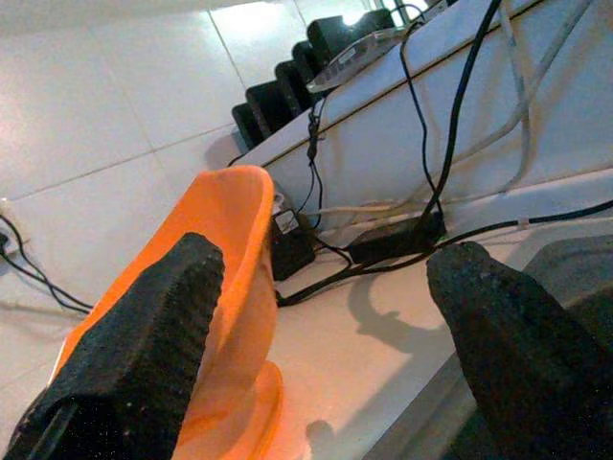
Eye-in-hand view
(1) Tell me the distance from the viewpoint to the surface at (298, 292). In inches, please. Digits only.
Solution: 21.3
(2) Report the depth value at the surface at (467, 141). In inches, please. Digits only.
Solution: 16.5
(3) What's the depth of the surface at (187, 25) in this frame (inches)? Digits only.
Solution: 35.1
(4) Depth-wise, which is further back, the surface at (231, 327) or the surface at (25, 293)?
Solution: surface at (25, 293)
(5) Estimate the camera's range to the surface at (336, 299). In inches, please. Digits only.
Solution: 19.0
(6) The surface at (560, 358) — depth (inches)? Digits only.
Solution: 2.4
